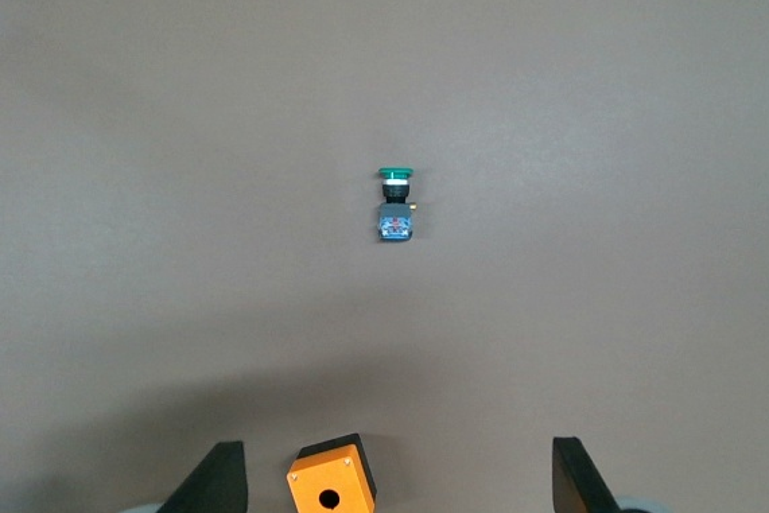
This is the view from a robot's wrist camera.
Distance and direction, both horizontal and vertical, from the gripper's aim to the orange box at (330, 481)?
Left: 9.5 centimetres / down: 21.9 centimetres
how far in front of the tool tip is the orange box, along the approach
36.1 centimetres
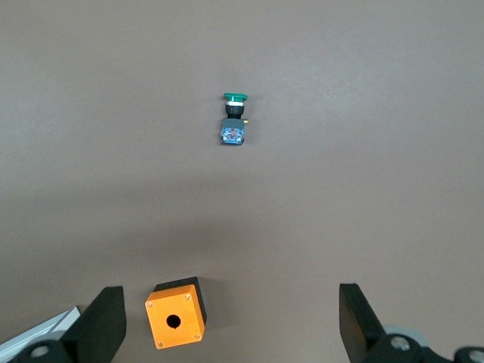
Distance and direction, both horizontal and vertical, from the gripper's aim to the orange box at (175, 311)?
Left: 10.8 centimetres / down: 21.6 centimetres
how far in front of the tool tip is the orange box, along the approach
36.4 centimetres
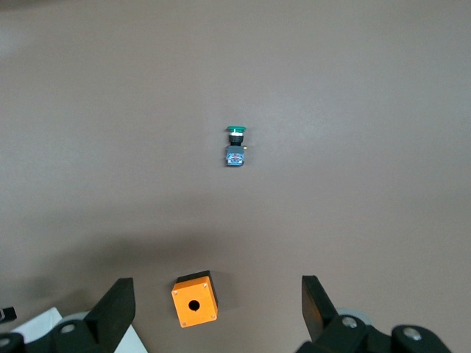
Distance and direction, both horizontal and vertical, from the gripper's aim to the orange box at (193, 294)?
Left: 6.9 centimetres / down: 20.9 centimetres
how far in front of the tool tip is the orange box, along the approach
36.3 centimetres
